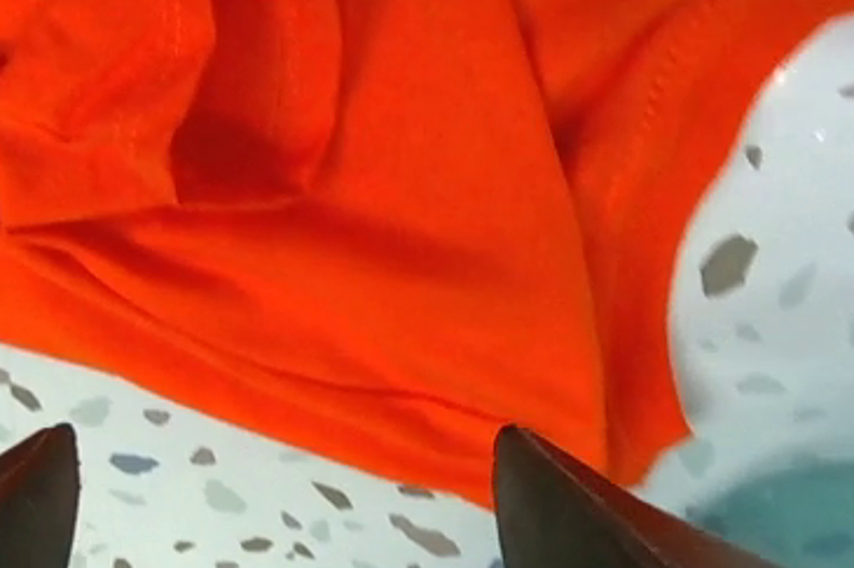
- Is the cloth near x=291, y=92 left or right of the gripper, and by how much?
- 1 millimeter right.
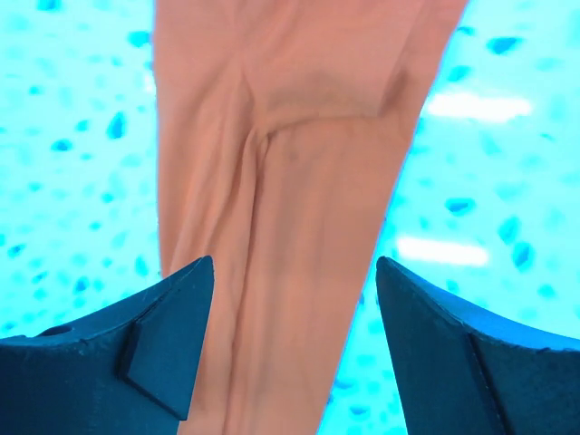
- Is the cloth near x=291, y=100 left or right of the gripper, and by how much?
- 3 millimeters left.
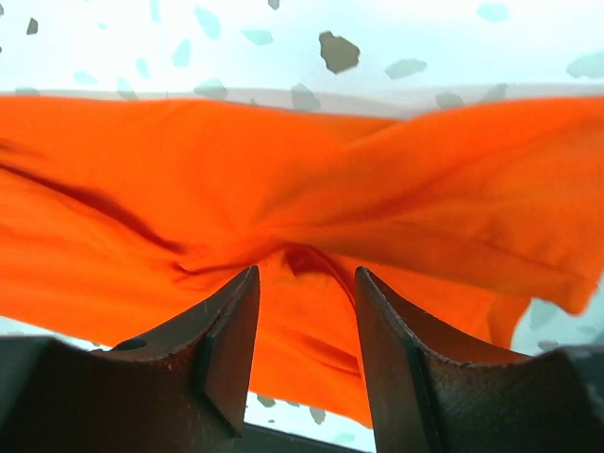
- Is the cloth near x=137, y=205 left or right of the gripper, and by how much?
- 96 millimeters left.
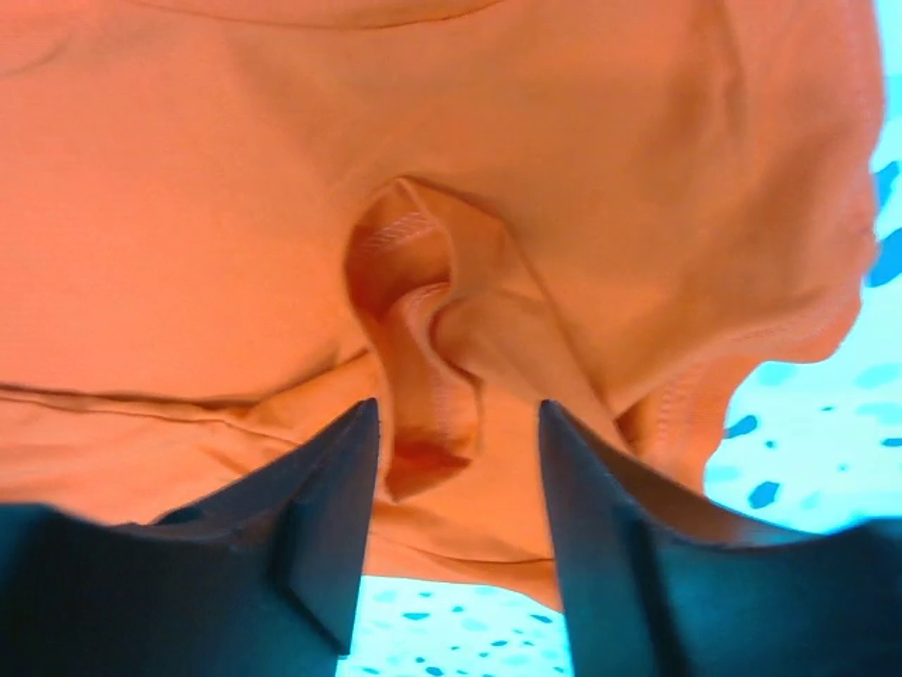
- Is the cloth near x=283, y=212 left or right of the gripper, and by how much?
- 54 millimeters left.
